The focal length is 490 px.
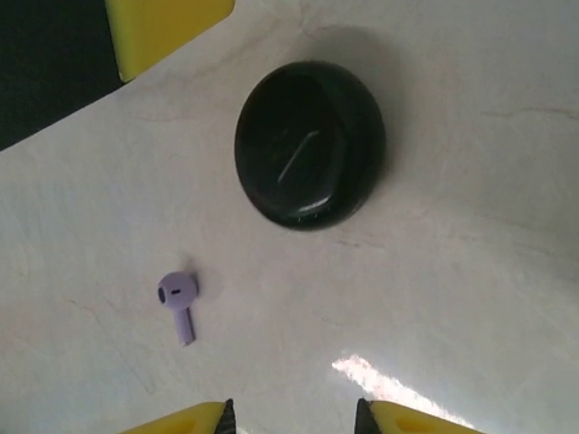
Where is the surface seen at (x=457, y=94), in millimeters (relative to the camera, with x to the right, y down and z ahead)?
(43, -32, 127)

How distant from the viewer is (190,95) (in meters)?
0.194

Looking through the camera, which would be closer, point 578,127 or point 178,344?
point 578,127

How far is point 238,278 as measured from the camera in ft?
0.606

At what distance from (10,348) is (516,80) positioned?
0.368 m

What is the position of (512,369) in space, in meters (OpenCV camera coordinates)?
(0.057, 0.039, 0.122)

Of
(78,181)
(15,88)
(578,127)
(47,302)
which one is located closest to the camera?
(15,88)

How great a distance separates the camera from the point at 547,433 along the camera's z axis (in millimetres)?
118

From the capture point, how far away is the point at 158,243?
21.6 cm

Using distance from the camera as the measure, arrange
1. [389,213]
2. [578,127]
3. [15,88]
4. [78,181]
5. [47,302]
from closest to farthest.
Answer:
[15,88] → [578,127] → [389,213] → [78,181] → [47,302]

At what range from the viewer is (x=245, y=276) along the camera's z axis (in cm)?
18.2

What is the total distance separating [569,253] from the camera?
0.113m

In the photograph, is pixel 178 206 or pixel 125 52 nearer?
pixel 125 52

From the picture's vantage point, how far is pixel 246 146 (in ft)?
0.495

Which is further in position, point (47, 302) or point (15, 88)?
point (47, 302)

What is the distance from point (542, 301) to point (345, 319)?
0.059 m

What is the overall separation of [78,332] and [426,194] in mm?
224

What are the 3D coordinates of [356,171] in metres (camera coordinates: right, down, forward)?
(0.018, -0.012, 0.130)

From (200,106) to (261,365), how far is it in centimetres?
10.2

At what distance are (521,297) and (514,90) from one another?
2.00 inches

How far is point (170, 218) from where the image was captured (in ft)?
0.686

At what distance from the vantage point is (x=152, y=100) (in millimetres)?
211

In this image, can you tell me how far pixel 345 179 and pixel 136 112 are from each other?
5.01 inches
